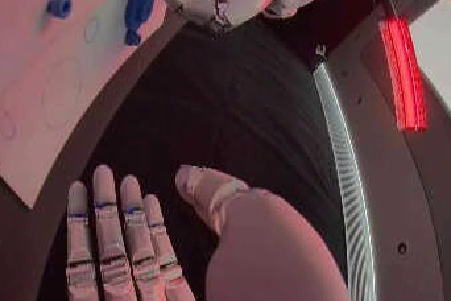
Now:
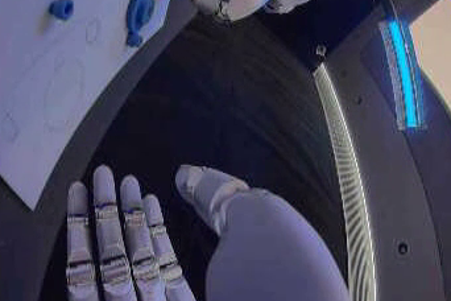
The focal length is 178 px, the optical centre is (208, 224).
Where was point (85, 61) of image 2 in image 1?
[83, 60]
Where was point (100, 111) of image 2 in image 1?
[99, 110]
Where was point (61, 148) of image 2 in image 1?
[59, 147]
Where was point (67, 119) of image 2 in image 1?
[66, 118]
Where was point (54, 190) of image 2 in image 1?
[53, 190]
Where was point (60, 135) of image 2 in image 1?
[58, 134]
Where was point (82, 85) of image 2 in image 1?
[80, 84]
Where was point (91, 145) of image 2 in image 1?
[90, 145]
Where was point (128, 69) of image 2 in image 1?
[127, 68]
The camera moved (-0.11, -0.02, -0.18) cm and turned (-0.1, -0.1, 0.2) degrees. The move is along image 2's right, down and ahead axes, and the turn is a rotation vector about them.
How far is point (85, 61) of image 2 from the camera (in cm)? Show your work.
Same point in image 1: (83, 60)
Lens distortion: too large to triangulate
Depth by eye ≈ 14.0 cm
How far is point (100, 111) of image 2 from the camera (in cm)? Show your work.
Same point in image 1: (99, 110)
Lens distortion: too large to triangulate
Depth by eye ≈ 25.6 cm
